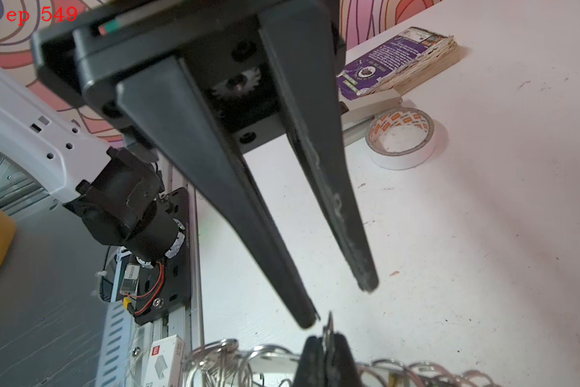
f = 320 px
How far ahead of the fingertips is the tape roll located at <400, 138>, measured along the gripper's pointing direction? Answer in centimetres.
34.5
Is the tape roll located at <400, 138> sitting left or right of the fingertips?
right
